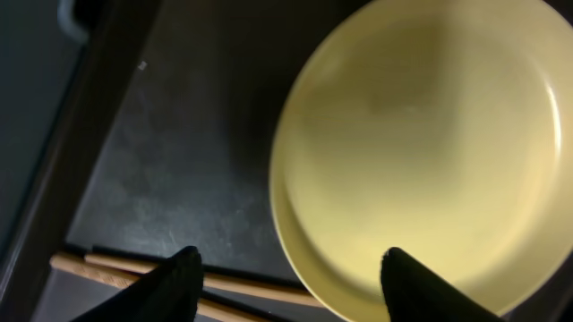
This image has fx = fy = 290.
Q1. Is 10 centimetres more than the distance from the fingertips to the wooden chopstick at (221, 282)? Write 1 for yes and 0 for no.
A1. 1

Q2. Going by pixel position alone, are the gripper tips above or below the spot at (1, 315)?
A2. above

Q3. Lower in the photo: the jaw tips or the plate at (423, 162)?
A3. the jaw tips

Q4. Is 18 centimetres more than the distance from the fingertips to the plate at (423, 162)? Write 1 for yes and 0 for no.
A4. 1

